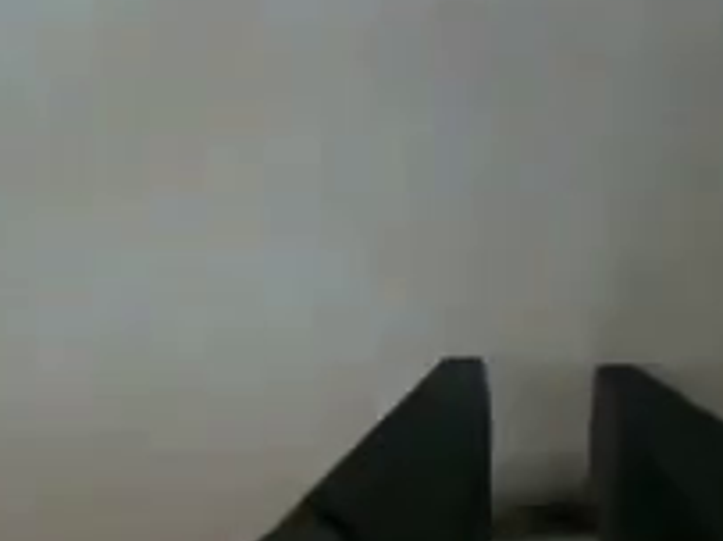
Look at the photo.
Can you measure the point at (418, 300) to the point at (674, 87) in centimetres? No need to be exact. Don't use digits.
three centimetres
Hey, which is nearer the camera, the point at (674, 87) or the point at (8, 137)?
the point at (674, 87)
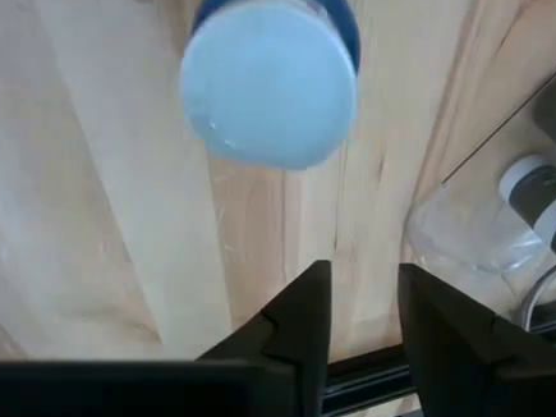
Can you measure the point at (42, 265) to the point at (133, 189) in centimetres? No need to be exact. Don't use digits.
six centimetres
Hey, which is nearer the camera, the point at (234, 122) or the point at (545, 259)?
the point at (234, 122)
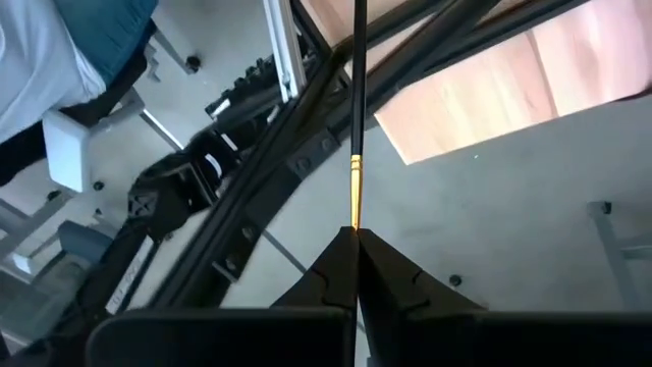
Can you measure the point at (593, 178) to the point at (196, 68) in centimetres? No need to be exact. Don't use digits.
one hundred seventy-two centimetres
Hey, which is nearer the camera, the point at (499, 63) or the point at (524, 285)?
the point at (499, 63)
